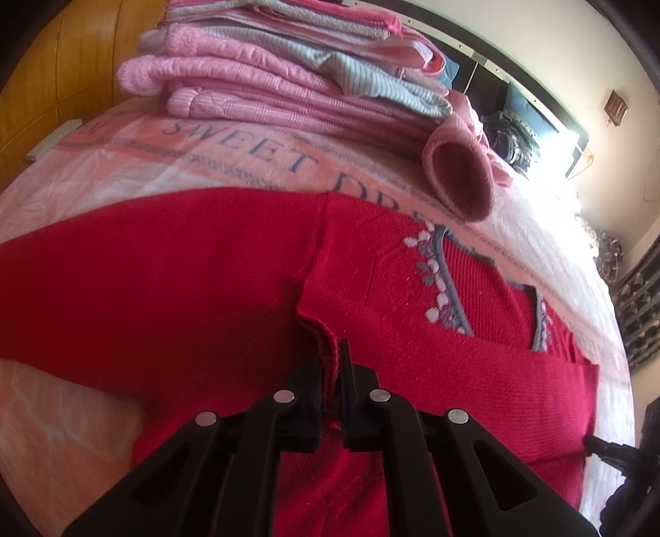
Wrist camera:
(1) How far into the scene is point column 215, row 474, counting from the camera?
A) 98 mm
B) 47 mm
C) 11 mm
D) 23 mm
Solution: B
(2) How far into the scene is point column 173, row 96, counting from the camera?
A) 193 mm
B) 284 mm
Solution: A
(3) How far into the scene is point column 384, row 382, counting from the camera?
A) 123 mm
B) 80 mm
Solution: A
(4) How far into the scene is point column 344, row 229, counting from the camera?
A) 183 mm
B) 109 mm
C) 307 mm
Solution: A
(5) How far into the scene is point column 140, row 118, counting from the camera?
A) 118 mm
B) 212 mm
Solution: B
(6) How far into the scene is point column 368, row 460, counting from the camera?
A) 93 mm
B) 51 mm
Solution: A
